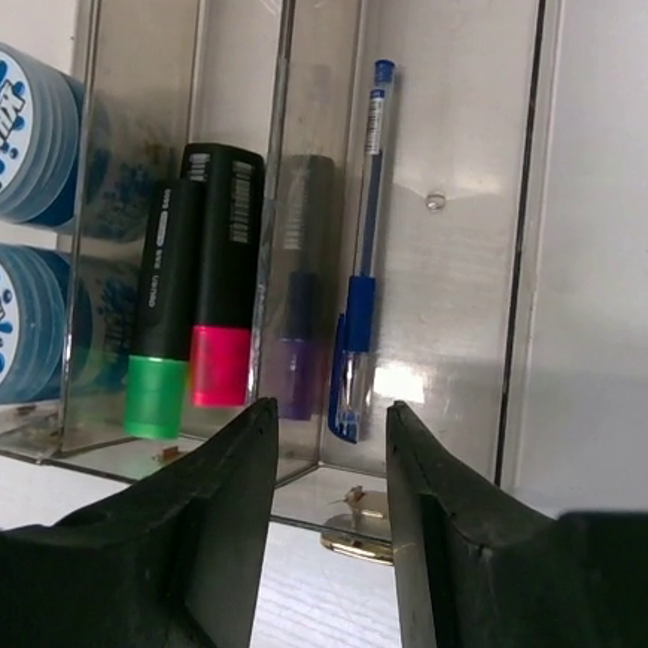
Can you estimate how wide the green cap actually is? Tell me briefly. About 0.9 in across.
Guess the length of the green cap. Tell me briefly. Roughly 1.2 in at its longest.
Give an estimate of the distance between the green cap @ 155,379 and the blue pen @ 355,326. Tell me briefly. 3.2 in or so.
